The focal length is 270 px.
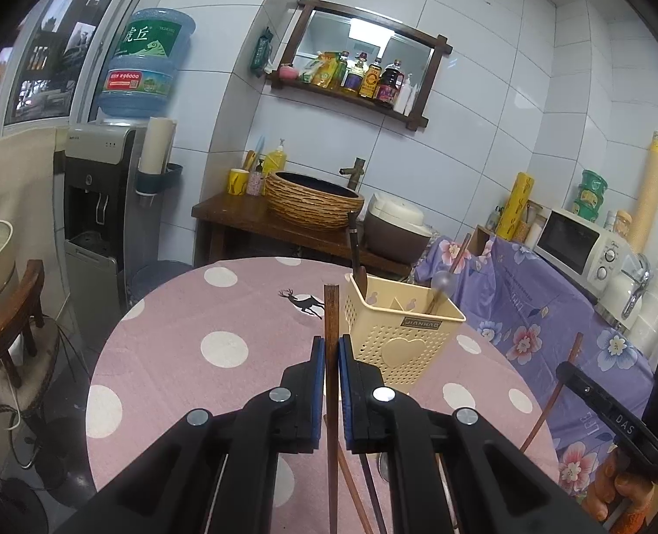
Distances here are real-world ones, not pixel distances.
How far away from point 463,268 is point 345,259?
1.420ft

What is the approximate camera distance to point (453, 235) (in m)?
1.353

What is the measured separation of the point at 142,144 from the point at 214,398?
732 millimetres

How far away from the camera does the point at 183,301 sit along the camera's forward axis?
0.397 m

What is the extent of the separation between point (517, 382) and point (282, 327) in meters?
0.519

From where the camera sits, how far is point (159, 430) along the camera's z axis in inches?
7.76

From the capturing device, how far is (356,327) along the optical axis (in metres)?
0.270

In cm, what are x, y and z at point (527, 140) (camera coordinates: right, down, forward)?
(113.4, -74.0, 109.3)

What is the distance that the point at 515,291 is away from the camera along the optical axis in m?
0.903

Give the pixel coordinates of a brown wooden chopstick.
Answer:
(330, 314)

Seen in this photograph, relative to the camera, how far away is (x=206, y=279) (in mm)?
476

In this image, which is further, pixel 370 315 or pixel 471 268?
pixel 471 268

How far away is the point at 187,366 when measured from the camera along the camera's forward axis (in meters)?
0.290

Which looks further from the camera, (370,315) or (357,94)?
(357,94)

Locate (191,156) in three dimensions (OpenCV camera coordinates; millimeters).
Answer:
(-488, -397, 801)

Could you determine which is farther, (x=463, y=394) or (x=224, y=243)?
(x=224, y=243)

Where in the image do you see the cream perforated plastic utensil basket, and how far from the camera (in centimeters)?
[401,331], 27.7 centimeters

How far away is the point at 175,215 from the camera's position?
890mm

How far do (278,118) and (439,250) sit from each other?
92.4cm
